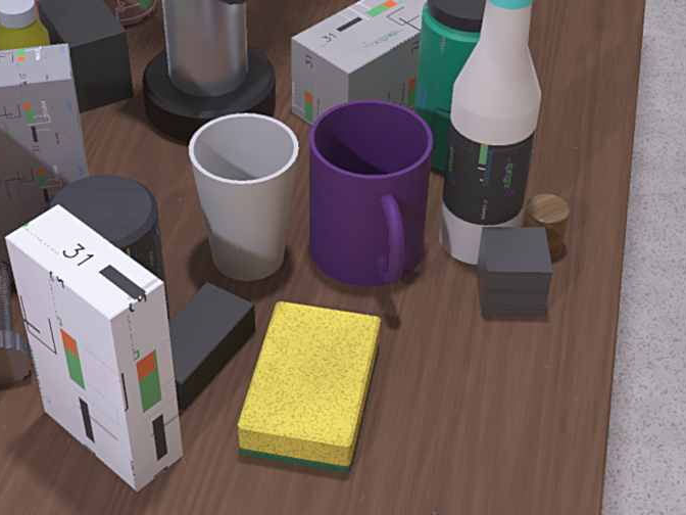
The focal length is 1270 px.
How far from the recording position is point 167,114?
102.6cm

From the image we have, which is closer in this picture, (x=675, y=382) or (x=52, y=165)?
(x=52, y=165)

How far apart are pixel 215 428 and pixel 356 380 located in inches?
3.88

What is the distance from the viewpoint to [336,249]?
35.99 inches

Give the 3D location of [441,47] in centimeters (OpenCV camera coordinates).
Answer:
(7.3, -15.5, 94.0)

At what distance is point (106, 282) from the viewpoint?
704 millimetres

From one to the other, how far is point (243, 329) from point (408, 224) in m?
0.139

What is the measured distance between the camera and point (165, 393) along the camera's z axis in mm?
766

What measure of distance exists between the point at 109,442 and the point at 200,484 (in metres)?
0.064

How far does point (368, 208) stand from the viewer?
0.877 m

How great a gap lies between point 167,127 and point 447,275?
0.268m

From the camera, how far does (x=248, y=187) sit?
855 millimetres

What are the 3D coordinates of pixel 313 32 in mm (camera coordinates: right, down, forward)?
(-24, -182, 1026)

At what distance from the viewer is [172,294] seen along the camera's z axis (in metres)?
0.921

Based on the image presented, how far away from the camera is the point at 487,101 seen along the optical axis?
0.850m

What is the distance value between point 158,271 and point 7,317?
11.4 centimetres

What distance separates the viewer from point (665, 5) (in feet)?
8.451

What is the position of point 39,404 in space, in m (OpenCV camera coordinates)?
(-0.203, 0.098, 0.847)

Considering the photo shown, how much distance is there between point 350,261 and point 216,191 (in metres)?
0.115
